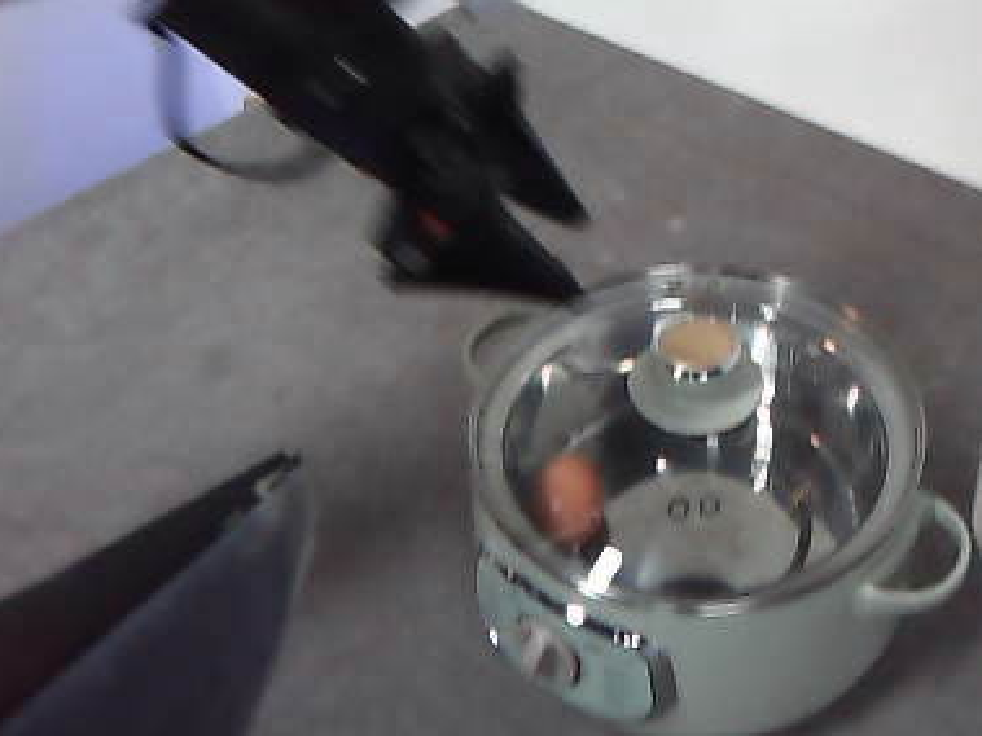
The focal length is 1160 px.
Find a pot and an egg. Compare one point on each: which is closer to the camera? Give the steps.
Pot: at (698, 641), depth: about 53.6 cm
Egg: at (571, 496), depth: about 65.3 cm
Depths: 53.6 < 65.3
Closer to the camera: pot
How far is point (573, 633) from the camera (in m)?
0.550
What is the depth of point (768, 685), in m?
0.566
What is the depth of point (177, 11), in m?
0.466
